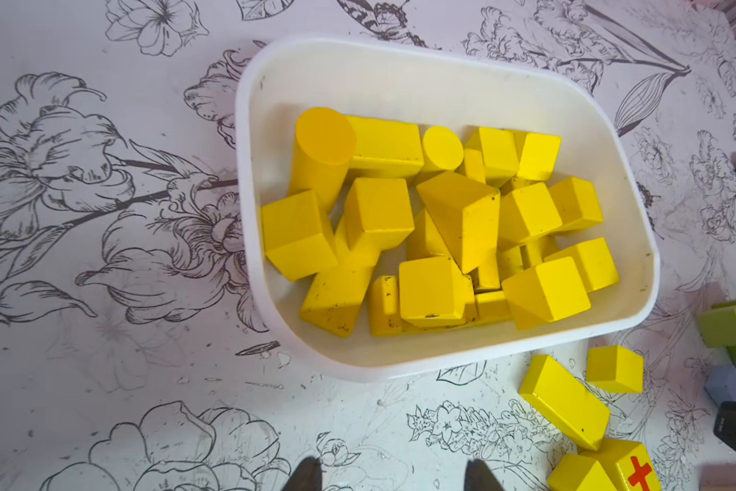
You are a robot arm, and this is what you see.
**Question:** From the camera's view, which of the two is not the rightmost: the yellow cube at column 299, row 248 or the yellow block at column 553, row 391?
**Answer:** The yellow cube.

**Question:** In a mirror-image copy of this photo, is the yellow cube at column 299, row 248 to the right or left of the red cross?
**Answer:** Right.

